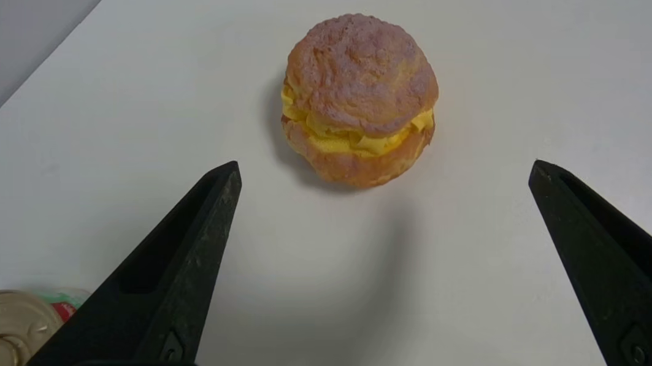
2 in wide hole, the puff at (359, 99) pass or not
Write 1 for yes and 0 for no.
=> 0
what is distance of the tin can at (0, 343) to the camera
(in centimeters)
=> About 18.4 cm.
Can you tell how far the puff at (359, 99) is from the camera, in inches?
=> 6.4 in or so.
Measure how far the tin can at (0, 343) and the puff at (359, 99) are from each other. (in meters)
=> Close to 0.202 m.
